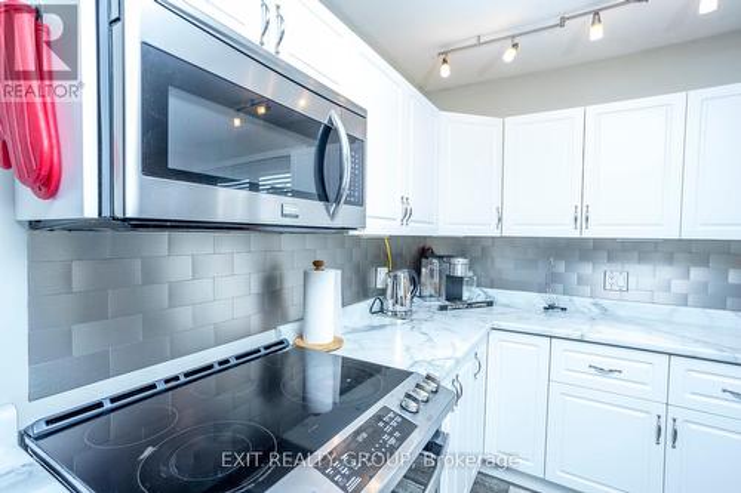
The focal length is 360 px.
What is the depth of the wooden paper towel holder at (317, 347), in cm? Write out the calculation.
Opposite edges: (293, 343), (343, 344)
True span ~ 19.1 cm
Span in the image = sqrt((343 - 293)**2 + (344 - 343)**2) = 50 px
Distance = focal length * true span / span in the image = 360 * 19.1 / 50 = 137.5 cm
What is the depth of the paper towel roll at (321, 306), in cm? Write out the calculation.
Opposite edges: (322, 267), (319, 344)
True span ~ 29.4 cm
Span in the image = sqrt((322 - 319)**2 + (344 - 267)**2) = 77 px
Distance = focal length * true span / span in the image = 360 * 29.4 / 77 = 137.5 cm
